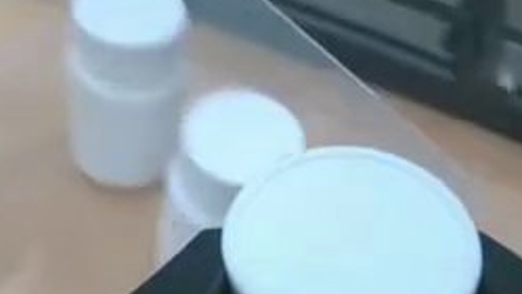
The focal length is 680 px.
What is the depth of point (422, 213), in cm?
9.5
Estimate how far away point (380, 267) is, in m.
0.089
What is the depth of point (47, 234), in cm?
24.7
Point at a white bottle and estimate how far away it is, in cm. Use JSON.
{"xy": [131, 13], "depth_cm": 21.5}
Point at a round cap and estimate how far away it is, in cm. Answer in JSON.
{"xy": [349, 236], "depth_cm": 9.3}
